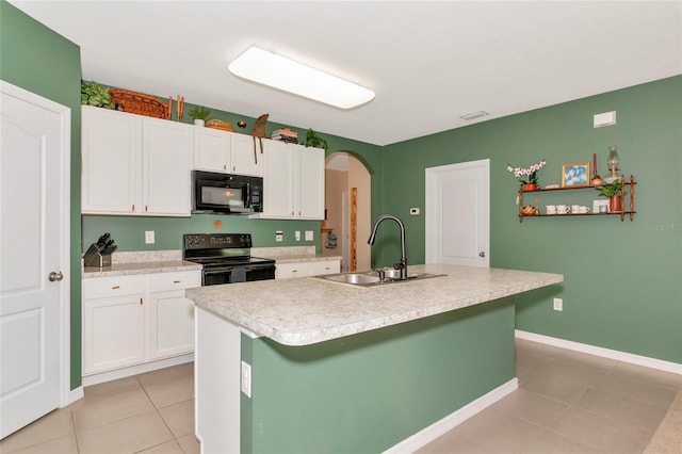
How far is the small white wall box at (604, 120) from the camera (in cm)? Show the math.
Edges: (592, 122), (616, 117)
Physical span ≈ 22.6 cm
Span in the image = √((616 − 592)² + (122 − 117)²) = 25 px
Focal length ≈ 360 px
Distance = focal length × physical span ÷ span in the image = 360 × 22.6 ÷ 25 = 325.4 cm
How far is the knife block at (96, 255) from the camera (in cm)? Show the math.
Edges: (83, 256), (111, 256)
Physical span ≈ 22.9 cm
Span in the image = 111 − 83 = 28 px
Distance = focal length × physical span ÷ span in the image = 360 × 22.9 ÷ 28 = 294.4 cm
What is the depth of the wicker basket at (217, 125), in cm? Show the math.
Edges: (204, 124), (234, 130)
Physical span ≈ 30.7 cm
Span in the image = √((234 − 204)² + (130 − 124)²) = 31 px
Distance = focal length × physical span ÷ span in the image = 360 × 30.7 ÷ 31 = 356.5 cm
